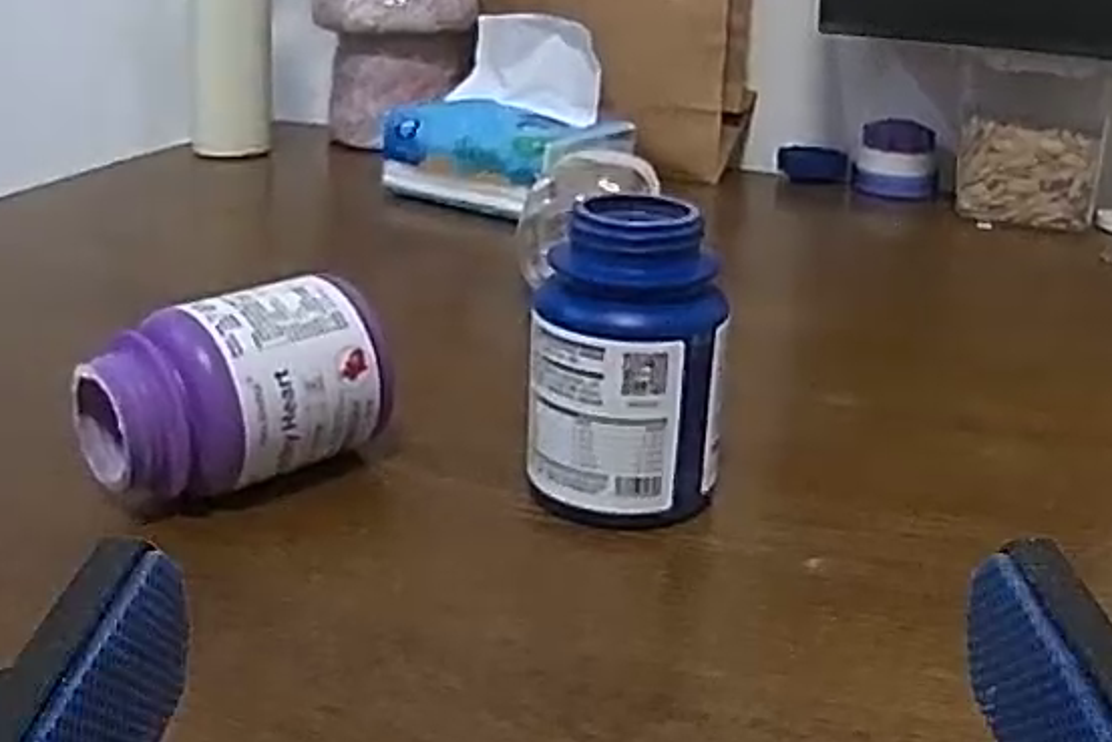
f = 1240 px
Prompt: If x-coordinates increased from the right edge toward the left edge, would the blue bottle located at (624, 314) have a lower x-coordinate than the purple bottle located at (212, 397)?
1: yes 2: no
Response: 1

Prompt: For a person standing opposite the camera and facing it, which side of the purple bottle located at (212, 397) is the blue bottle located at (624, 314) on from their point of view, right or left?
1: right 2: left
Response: 2

